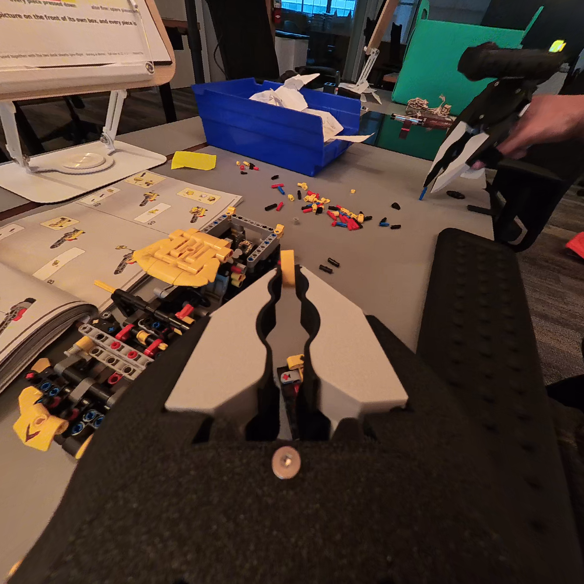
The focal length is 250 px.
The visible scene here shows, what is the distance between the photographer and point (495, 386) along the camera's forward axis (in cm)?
19.3

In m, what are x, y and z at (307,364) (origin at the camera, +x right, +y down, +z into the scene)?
(0.005, 0.022, 0.076)

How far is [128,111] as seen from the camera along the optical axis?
2785 mm

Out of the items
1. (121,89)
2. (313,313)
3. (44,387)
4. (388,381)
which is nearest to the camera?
(388,381)

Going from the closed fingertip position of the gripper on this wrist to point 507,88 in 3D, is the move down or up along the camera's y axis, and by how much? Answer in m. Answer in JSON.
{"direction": "up", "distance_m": 0.263}

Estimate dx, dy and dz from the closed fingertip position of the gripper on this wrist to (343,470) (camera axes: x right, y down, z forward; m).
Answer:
(0.010, 0.050, -0.104)

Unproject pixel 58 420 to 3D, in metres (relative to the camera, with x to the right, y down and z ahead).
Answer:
(-0.134, 0.074, 0.140)

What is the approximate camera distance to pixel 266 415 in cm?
17.9

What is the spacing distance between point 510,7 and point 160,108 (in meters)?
5.772

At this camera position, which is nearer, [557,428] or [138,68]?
[557,428]

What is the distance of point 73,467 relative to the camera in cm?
15.2

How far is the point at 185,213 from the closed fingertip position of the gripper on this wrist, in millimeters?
268

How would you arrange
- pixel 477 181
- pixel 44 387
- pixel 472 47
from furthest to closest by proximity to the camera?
pixel 477 181
pixel 472 47
pixel 44 387

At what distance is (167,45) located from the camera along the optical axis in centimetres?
38.7

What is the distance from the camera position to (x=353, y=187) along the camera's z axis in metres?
0.467

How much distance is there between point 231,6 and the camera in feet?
3.413

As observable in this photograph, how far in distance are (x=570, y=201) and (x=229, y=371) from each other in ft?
12.065

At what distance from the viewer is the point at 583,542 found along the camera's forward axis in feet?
0.530

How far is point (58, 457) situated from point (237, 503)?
7.44 inches

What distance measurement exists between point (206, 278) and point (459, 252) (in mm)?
314

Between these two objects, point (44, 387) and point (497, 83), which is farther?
point (497, 83)

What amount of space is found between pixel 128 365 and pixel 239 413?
0.509ft

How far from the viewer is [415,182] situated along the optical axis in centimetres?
50.9

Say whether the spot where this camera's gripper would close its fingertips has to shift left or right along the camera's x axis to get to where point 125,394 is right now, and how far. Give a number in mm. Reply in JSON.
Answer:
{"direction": "left", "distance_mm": 45}

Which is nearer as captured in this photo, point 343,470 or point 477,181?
point 343,470

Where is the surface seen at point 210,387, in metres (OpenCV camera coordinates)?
(-0.023, 0.027, 0.068)

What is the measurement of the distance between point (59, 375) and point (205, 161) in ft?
1.434
